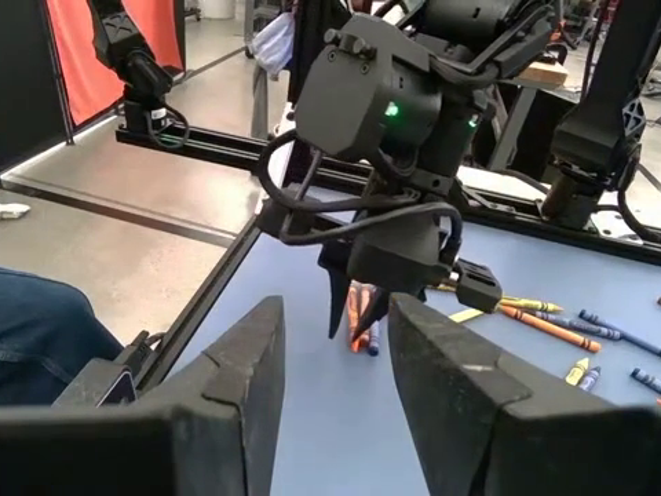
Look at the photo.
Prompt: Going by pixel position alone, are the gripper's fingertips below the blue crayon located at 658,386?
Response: no

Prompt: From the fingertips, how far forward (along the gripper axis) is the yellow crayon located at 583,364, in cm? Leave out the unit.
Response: 22.6

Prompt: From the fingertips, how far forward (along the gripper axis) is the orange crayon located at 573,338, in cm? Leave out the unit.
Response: 25.5

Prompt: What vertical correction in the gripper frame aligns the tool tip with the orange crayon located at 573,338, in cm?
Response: down 16.7

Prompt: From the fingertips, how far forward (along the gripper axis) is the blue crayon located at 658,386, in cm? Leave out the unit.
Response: 21.0

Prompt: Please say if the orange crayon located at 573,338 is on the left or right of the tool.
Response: right

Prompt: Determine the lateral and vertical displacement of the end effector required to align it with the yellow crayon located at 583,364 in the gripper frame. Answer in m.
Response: right 0.243 and down 0.175

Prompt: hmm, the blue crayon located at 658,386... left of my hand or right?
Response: right

